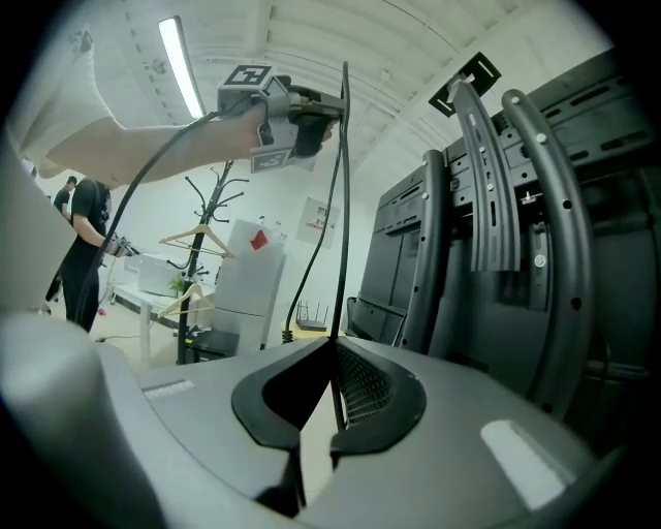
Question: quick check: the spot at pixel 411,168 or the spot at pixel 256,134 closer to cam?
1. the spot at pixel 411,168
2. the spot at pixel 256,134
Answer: 2. the spot at pixel 256,134

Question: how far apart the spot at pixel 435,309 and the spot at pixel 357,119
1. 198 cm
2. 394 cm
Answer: 1. 198 cm

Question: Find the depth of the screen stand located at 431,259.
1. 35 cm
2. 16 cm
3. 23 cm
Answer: 3. 23 cm

